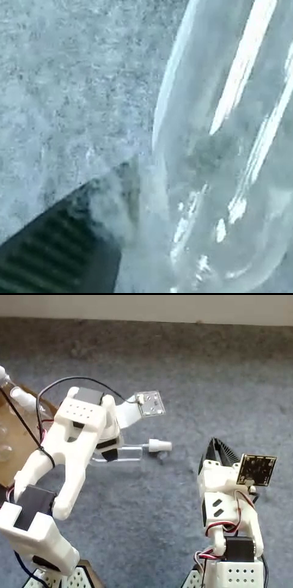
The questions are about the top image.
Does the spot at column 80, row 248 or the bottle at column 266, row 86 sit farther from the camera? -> the bottle at column 266, row 86
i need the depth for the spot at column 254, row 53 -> 130 mm
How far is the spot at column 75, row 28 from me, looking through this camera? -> 155 mm
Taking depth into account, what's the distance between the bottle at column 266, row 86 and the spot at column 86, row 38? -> 55 mm
